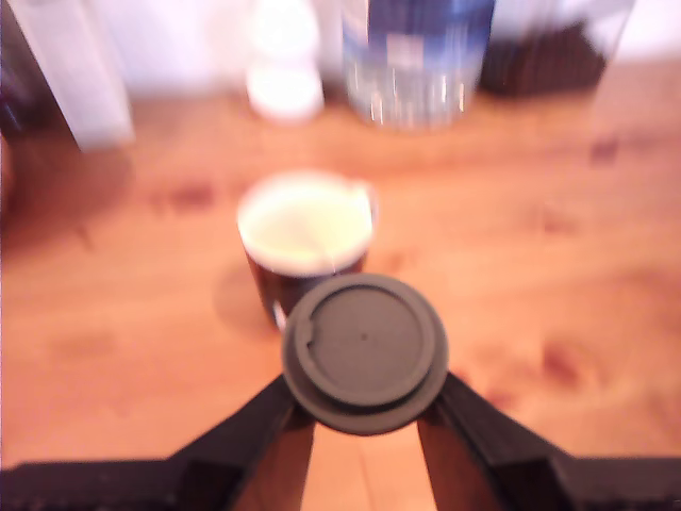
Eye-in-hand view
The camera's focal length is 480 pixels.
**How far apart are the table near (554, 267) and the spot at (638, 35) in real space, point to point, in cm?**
37.0 cm

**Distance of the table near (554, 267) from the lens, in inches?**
13.5 in

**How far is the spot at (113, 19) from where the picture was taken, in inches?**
18.0 in

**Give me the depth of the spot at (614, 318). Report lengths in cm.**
31.5 cm

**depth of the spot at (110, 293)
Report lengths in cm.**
32.6 cm

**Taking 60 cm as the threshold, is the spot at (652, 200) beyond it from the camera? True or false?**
False

